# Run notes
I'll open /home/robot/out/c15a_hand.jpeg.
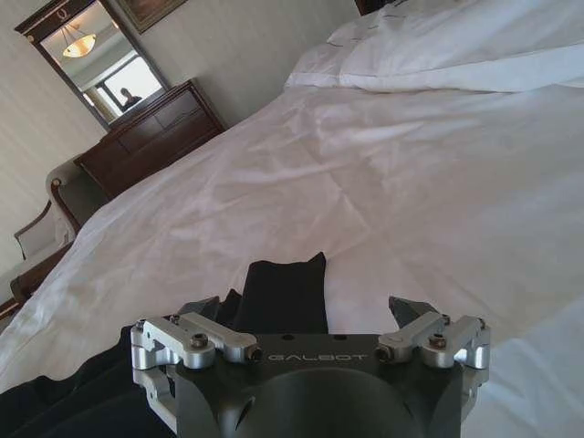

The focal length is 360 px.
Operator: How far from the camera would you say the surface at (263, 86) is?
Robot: 331.9 cm
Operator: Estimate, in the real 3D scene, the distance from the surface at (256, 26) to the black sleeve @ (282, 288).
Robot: 329.7 cm
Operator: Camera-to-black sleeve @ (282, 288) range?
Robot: 36.1 cm
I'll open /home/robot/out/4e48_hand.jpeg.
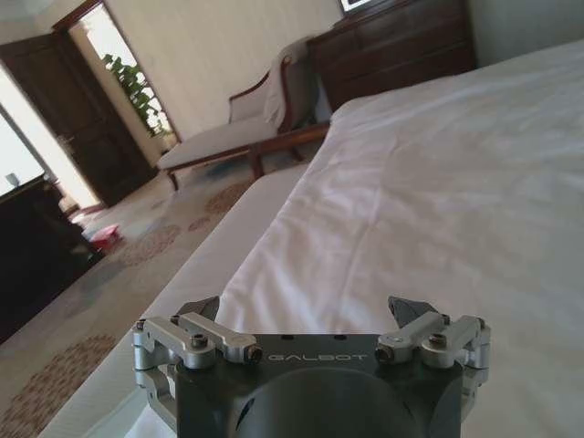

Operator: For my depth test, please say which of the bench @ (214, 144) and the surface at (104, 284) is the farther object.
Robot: The bench @ (214, 144)
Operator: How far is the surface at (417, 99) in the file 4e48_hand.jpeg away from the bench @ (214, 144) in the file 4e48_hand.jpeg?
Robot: 255.5 cm
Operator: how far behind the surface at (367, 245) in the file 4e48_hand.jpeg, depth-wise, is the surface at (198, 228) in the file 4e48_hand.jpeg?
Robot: 215.3 cm
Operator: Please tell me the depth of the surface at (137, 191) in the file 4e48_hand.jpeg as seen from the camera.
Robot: 474.5 cm
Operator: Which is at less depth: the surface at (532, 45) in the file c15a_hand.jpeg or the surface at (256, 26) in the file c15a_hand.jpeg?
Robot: The surface at (532, 45) in the file c15a_hand.jpeg
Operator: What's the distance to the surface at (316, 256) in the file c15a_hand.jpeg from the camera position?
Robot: 39.2 cm
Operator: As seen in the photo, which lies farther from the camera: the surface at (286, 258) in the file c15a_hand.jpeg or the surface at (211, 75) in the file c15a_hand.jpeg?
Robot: The surface at (211, 75) in the file c15a_hand.jpeg
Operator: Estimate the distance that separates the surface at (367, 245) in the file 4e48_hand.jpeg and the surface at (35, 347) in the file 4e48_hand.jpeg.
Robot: 242.2 cm
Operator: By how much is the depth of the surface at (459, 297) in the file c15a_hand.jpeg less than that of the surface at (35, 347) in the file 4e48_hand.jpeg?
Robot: 193.8 cm
